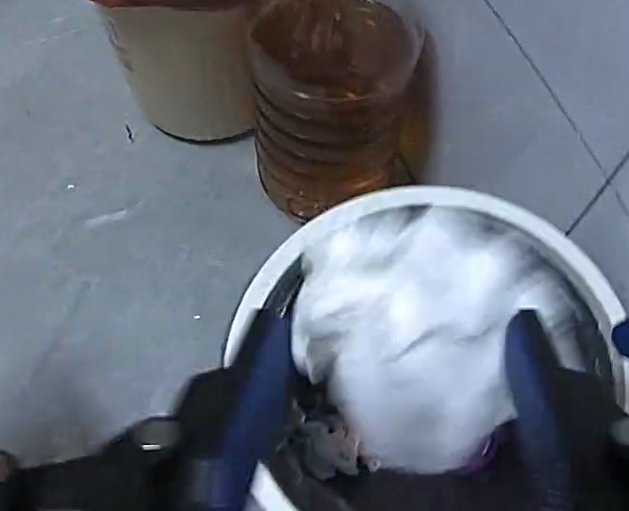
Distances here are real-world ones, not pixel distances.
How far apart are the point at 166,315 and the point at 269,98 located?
10.26 inches

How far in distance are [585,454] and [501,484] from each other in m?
0.369

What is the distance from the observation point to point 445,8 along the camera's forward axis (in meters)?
0.461

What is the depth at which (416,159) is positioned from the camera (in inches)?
25.36

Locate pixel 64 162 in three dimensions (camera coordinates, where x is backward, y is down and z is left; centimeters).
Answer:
(-68.0, -10.6, 31.9)

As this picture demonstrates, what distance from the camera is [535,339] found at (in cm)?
11.4

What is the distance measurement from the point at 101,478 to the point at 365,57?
1.458 feet

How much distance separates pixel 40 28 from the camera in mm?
780

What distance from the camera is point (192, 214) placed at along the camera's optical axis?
2.138 ft

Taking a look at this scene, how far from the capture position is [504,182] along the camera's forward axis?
461mm

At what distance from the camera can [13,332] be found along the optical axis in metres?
0.588

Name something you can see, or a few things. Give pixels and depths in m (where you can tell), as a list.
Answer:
- crumpled white wad [405, 320]
- grey floor [9, 197]: 0.658 m

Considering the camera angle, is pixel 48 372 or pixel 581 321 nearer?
pixel 581 321

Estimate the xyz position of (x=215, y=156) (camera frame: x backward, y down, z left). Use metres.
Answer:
(-0.685, -0.116, 0.120)

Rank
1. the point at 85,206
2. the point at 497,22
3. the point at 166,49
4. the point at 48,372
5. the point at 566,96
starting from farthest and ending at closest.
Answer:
1. the point at 85,206
2. the point at 48,372
3. the point at 166,49
4. the point at 497,22
5. the point at 566,96

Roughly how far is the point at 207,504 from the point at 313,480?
29.3cm

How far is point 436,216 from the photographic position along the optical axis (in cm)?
35.9
